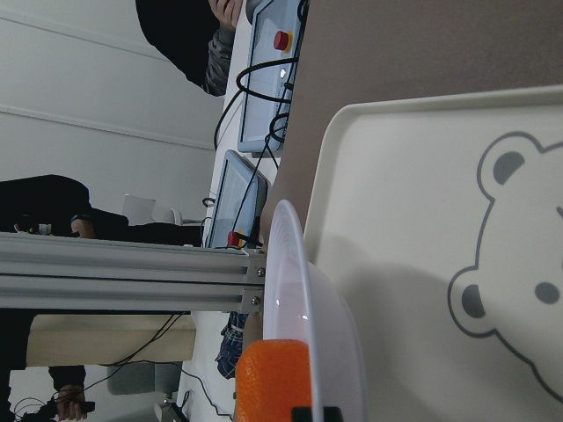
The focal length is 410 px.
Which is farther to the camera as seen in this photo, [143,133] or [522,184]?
[143,133]

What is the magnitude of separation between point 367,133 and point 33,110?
1.984 metres

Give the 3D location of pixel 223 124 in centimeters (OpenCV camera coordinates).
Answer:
(-15.7, -22.9, 109.1)

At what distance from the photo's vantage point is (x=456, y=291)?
0.716ft

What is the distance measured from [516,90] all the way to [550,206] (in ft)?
0.180

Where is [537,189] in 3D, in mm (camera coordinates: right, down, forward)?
(116, -9, 184)

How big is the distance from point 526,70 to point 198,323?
102.2 cm

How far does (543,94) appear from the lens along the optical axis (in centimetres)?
17.9

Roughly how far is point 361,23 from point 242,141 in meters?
0.513

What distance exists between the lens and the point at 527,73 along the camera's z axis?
197 mm

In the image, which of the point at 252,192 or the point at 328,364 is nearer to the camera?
the point at 328,364

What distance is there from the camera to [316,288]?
0.596 feet

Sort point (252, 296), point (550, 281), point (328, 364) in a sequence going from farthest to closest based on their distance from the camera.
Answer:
point (252, 296), point (550, 281), point (328, 364)

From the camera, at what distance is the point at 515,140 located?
0.197 m

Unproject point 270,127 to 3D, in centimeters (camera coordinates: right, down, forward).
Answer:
(-1.6, -11.1, 54.6)

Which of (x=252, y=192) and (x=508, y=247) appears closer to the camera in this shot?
(x=508, y=247)

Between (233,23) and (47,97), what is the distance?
48.09 inches

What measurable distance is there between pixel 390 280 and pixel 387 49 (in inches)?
6.59

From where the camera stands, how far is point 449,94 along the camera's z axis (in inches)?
9.48

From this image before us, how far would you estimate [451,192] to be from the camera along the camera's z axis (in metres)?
0.229

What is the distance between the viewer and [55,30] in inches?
72.04

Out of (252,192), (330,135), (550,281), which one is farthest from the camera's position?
(252,192)

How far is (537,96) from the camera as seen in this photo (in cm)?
18.2
